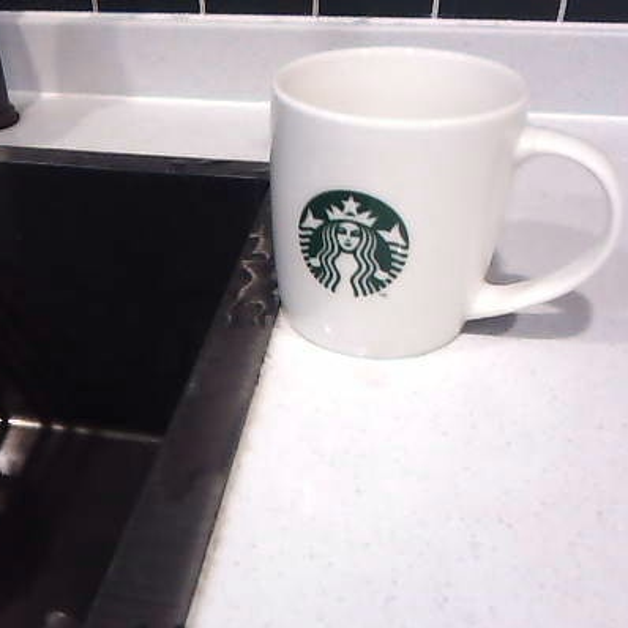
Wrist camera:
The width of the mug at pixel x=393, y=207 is 11.4 cm.
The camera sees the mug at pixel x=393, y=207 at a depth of 23.0 cm.
